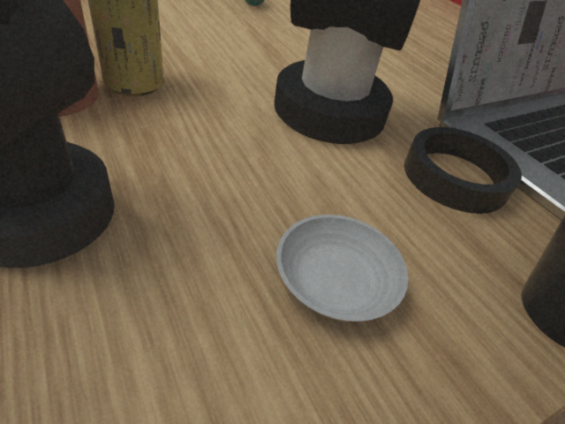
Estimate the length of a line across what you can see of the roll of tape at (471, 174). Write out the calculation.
Real size ~ 9.1 cm
Edges: (411, 145), (510, 194)
Size in the image = sqrt((510 - 411)**2 + (194 - 145)**2) = 110 px
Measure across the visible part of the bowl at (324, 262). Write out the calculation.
Real size ~ 8.5 cm
Edges: (278, 247), (406, 289)
Size in the image = sqrt((406 - 278)**2 + (289 - 247)**2) = 135 px
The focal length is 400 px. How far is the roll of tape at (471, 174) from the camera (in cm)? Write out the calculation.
Distance from the camera = focal length * real size / size in the image = 400 * 9.1 / 110 = 33.1 cm
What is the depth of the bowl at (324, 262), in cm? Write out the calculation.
Distance from the camera = focal length * real size / size in the image = 400 * 8.5 / 135 = 25.2 cm
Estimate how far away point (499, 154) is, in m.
0.371
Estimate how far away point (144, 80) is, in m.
0.391
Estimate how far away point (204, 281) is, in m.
0.255
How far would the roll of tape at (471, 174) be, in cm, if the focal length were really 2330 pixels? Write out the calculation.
Distance from the camera = focal length * real size / size in the image = 2330 * 9.1 / 110 = 192.8 cm
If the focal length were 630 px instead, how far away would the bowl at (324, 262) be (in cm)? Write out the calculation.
Distance from the camera = focal length * real size / size in the image = 630 * 8.5 / 135 = 39.7 cm
